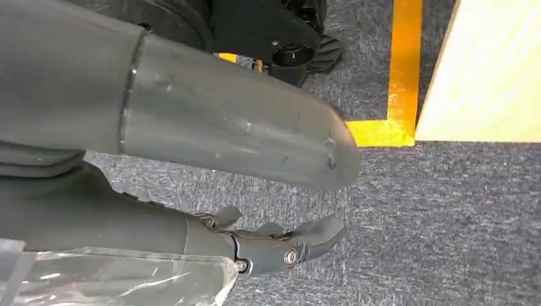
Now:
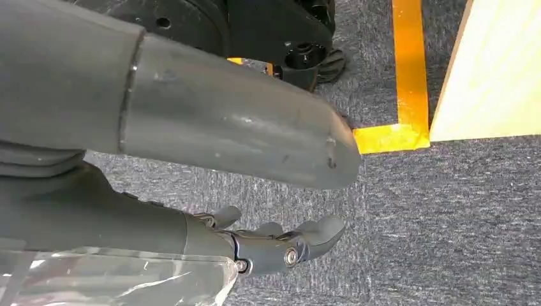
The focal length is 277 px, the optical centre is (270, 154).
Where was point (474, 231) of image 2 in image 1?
[445, 229]
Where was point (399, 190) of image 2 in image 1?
[380, 185]
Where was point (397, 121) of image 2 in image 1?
[386, 117]
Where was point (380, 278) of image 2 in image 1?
[354, 266]
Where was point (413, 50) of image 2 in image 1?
[410, 46]
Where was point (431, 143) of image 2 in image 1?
[416, 141]
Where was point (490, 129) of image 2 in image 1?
[472, 133]
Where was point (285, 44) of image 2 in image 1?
[272, 43]
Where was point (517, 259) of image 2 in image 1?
[480, 258]
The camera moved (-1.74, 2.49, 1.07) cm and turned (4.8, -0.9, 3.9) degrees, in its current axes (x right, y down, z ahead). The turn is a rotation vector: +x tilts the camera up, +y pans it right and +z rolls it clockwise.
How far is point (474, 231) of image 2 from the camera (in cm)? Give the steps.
Same point in image 1: (445, 229)
Lens distortion: small
Without the rotation = (445, 229) rotated by (-4.8, 0.9, -3.9) degrees = (461, 243)
Shift in x = 461 - 474 = -13 px
Pixels from centre = 461 - 270 = 191 px
Depth = (focal length · move right - pixels from centre · move ahead) / shift = (277 · (-1.74) - 191 · 1.07) / (-13) = (-481.98 - 204.37) / (-13) = -686.35 / (-13) = 52.8 cm
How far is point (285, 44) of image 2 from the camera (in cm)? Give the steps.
Same point in image 1: (272, 43)
Lens distortion: small
Without the rotation = (272, 43) rotated by (-4.8, 0.9, -3.9) degrees = (270, 69)
Shift in y = 69 - 44 = 25 px
Pixels from centre = 69 - 154 = -85 px
Depth = (focal length · move down - pixels from centre · move ahead) / shift = (277 · 2.49 - (-85) · 1.07) / 25 = (689.73 - (-90.95)) / 25 = 780.68 / 25 = 31.2 cm
